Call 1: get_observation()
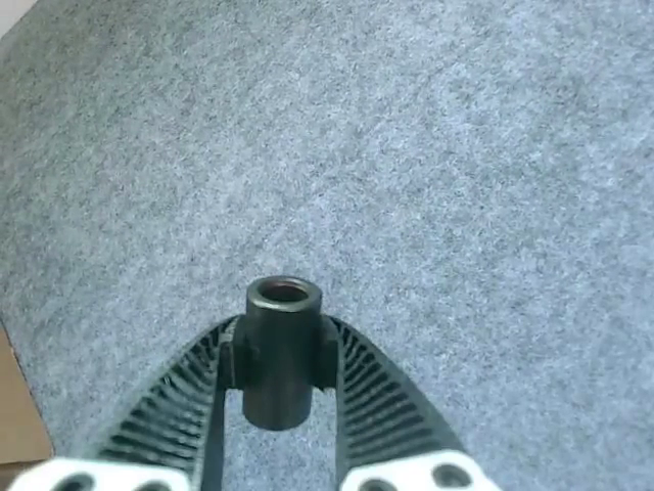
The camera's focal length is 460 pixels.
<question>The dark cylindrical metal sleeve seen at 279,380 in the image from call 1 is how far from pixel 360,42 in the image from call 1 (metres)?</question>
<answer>around 0.178 m</answer>
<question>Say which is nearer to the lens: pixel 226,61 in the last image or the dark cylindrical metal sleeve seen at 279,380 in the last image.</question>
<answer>the dark cylindrical metal sleeve seen at 279,380 in the last image</answer>
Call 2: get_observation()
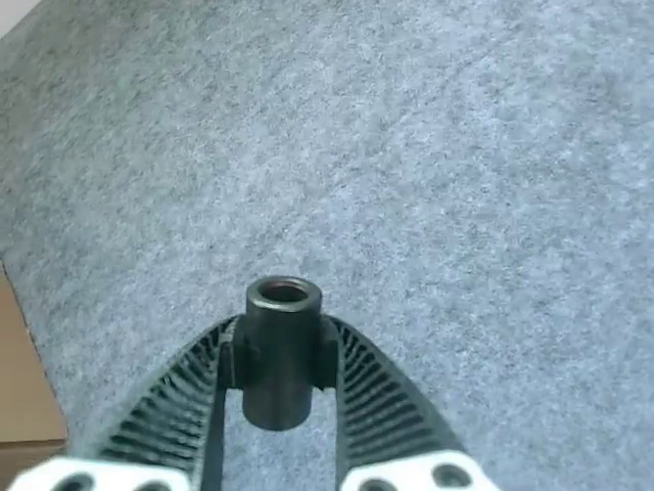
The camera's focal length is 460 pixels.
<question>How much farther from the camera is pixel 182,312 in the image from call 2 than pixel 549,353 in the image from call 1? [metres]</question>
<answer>0.056 m</answer>
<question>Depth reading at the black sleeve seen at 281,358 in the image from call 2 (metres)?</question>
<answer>around 0.114 m</answer>
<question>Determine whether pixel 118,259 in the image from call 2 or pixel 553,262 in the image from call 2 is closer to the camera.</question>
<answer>pixel 553,262 in the image from call 2</answer>
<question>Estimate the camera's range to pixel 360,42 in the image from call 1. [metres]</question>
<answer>around 0.231 m</answer>
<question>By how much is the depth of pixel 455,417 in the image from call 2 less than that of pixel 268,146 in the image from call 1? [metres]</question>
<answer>0.068 m</answer>
